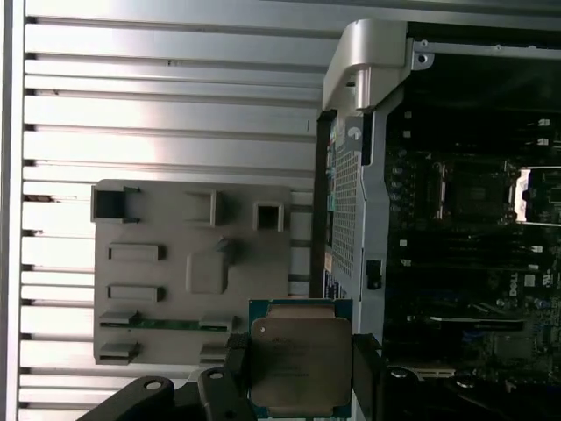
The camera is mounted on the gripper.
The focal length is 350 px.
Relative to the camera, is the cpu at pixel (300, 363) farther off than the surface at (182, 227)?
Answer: No.
